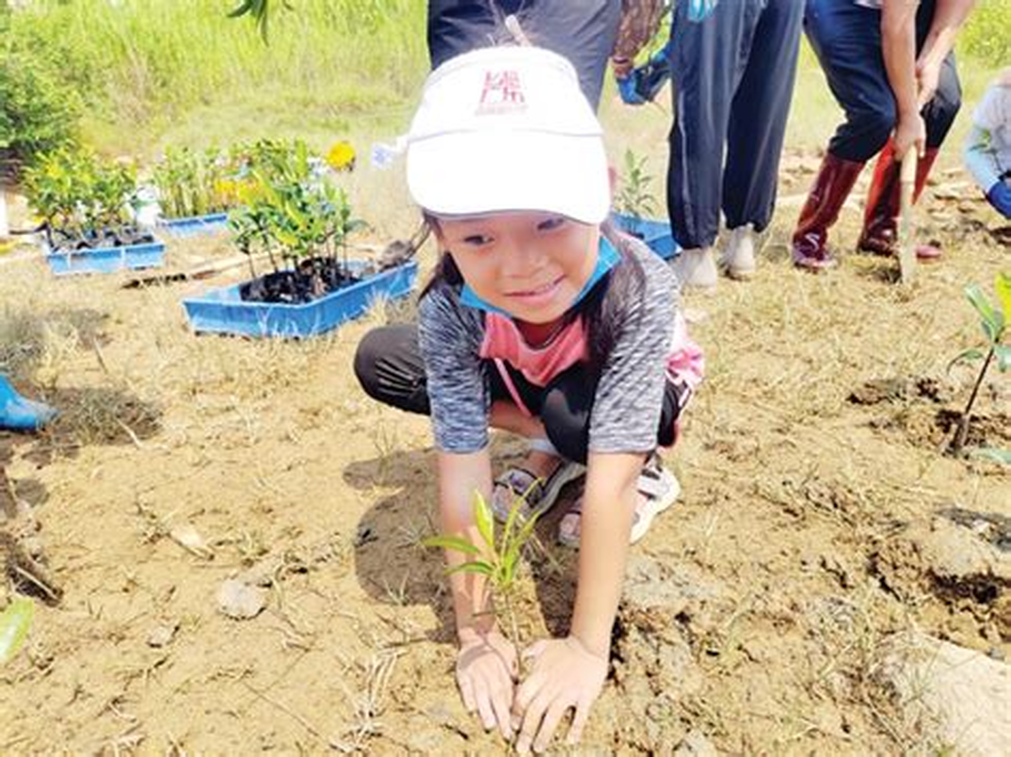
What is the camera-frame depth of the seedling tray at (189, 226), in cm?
441.8
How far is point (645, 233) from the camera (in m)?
3.316
